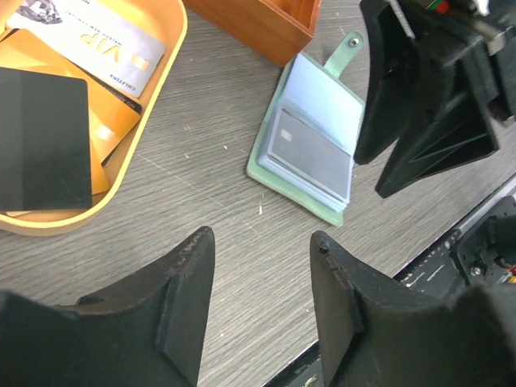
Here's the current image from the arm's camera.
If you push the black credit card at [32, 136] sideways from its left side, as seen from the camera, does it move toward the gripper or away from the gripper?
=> toward the gripper
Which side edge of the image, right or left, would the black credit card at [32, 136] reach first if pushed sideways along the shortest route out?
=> left
